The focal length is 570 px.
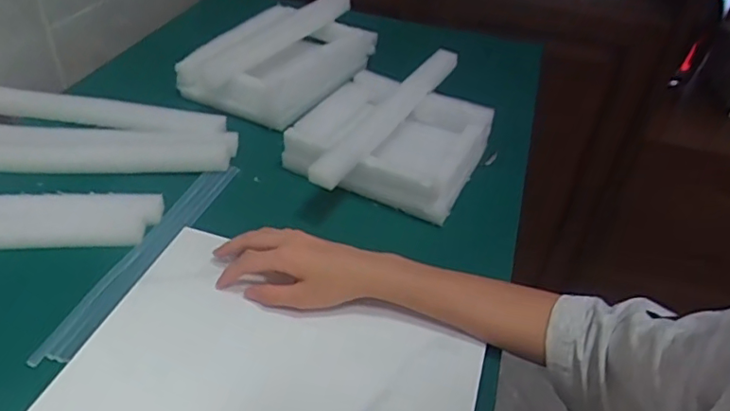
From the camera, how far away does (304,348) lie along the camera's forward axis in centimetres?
45.0

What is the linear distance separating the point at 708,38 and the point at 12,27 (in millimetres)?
1189

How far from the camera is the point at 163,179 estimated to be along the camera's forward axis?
2.011 feet

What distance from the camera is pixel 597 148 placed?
1.169 meters

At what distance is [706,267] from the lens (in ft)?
3.836

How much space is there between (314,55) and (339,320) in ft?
1.593

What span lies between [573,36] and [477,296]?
2.184 feet

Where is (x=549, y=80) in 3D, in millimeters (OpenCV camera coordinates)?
(307, -207, 948)

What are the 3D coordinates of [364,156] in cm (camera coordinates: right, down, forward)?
(0.0, -5.1, 59.5)

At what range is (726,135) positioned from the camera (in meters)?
1.138

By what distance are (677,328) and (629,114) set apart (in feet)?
2.924

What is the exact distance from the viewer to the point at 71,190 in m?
0.570

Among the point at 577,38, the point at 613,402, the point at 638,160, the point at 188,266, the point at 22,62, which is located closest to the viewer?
the point at 613,402

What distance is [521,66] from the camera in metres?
0.993

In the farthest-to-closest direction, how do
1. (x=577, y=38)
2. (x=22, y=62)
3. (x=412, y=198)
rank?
1. (x=577, y=38)
2. (x=22, y=62)
3. (x=412, y=198)

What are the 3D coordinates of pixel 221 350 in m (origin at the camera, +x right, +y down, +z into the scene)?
(-0.111, 0.113, 0.442)

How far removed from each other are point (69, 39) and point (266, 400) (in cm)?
65.9

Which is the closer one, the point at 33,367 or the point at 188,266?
the point at 33,367

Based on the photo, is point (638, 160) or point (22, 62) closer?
point (22, 62)

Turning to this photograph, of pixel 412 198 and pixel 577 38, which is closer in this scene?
pixel 412 198

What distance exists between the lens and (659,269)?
46.84 inches

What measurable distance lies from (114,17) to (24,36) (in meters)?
0.198

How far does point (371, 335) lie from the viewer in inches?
18.32
